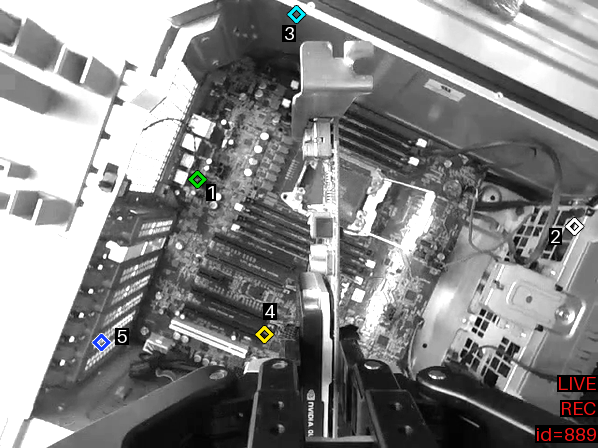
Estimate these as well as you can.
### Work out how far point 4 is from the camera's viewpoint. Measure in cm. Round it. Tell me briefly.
Depth: 39 cm.

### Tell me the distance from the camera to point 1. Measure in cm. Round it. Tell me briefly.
38 cm.

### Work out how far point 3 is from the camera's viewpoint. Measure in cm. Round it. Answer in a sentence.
The camera is 25 cm from point 3.

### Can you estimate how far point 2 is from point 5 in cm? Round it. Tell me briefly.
Looks like 44 cm.

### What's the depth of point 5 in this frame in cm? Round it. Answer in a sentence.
The depth is 31 cm.

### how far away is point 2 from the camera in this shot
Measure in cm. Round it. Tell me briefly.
Close to 34 cm.

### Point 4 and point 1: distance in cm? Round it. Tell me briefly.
Roughly 18 cm.

